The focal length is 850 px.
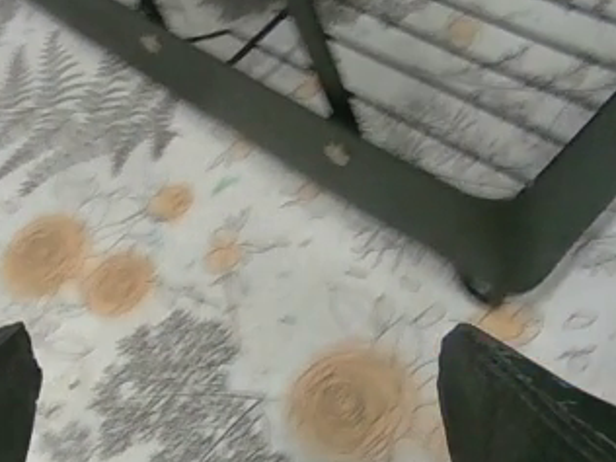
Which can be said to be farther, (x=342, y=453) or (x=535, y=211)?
(x=342, y=453)

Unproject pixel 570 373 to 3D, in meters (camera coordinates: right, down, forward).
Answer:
(0.077, 0.042, 0.256)

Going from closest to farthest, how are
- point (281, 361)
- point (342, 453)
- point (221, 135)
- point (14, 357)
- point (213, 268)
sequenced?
1. point (14, 357)
2. point (342, 453)
3. point (281, 361)
4. point (213, 268)
5. point (221, 135)

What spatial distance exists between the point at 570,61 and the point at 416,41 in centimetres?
6.1

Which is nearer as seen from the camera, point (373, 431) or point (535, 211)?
point (535, 211)

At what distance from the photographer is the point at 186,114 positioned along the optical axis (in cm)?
36.0

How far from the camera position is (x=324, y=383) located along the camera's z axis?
0.274 m

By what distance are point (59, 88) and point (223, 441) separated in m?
0.203

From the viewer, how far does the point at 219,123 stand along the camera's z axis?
0.351m

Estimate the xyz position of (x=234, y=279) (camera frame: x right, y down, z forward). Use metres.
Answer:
(-0.027, 0.018, 0.306)

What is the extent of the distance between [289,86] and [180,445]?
0.510 ft

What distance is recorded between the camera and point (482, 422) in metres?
0.124

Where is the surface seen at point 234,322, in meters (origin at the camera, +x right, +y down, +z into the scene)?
(-0.026, 0.032, 0.296)

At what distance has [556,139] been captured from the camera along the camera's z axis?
0.304 m

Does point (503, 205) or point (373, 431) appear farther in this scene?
point (373, 431)

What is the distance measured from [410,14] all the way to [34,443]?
0.739 feet

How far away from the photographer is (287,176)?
0.326 meters

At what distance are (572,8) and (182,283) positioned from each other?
7.23 inches

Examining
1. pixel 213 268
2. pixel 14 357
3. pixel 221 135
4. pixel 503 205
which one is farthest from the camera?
pixel 221 135

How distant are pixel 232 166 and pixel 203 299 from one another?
0.197 ft

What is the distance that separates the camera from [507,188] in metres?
0.297

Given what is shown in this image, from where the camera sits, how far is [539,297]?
0.272 metres

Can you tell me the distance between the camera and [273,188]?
0.325 metres
